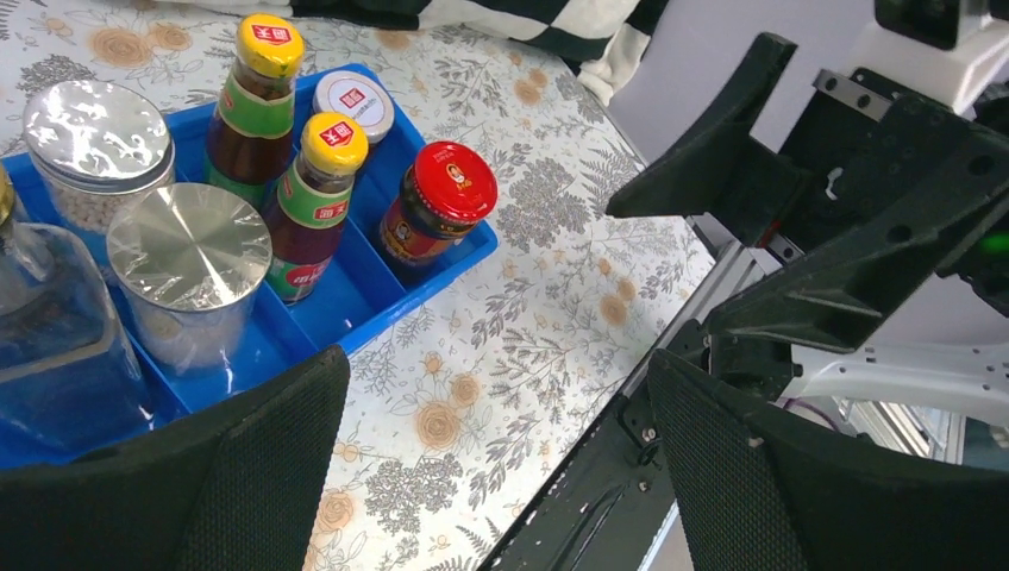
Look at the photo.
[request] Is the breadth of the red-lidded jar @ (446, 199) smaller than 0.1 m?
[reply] yes
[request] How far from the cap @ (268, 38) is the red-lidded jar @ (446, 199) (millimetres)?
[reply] 141 mm
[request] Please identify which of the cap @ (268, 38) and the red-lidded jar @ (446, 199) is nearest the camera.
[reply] the cap
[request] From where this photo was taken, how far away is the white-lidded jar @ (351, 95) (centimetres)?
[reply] 39.7 cm
